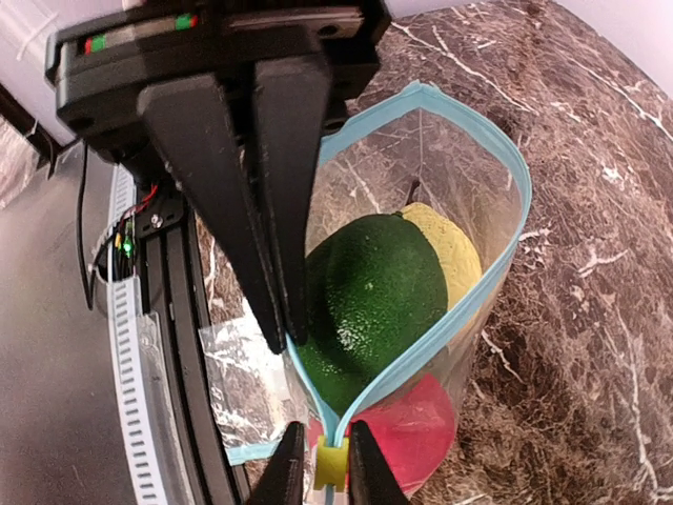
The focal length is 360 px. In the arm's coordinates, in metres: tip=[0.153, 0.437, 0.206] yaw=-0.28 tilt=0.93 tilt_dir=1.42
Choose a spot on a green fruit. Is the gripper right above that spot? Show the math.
Green fruit: at (376, 284)
Where the gripper would land: (328, 436)
Error right in the image ~ 0.016 m
Error up in the image ~ 0.047 m
Image right, in the arm's axes = (cos(yaw), sin(yaw)) = (cos(-0.28), sin(-0.28)) = (0.961, -0.276)
Image up, in the arm's axes = (-sin(yaw), cos(yaw)) = (0.276, 0.961)
Move = error right * image right + error up * image up = 0.016 * (0.961, -0.276) + 0.047 * (0.276, 0.961) = (0.028, 0.041) m
New position = tip + move = (0.153, 0.437) + (0.028, 0.041) = (0.181, 0.478) m
Distance to move = sqrt(0.028**2 + 0.041**2) = 0.050 m
Lined up (within 0.02 m)? 0.050 >= 0.02, so no
